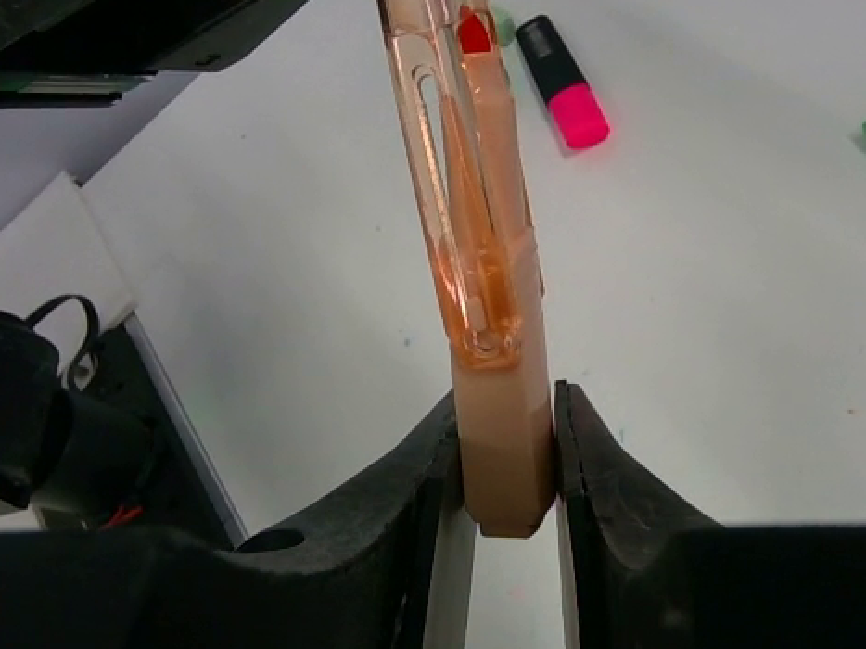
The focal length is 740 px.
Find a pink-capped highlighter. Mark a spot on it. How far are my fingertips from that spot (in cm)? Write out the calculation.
Where the fingertips would meet: pixel (517, 402), depth ≈ 14.9 cm
Pink-capped highlighter: pixel (570, 99), depth ≈ 40.7 cm
Forward = object depth − fingertip depth = 40.7 − 14.9 = 25.8 cm
Right of the fingertips ≈ 2.0 cm
Down from the fingertips ≈ -13.5 cm
Total distance = √(forward² + right² + down²) = √(25.8² + 2.0² + (-13.5)²) = 29.2 cm
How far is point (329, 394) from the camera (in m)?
0.404
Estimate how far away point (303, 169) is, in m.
0.487
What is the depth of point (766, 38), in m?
0.396
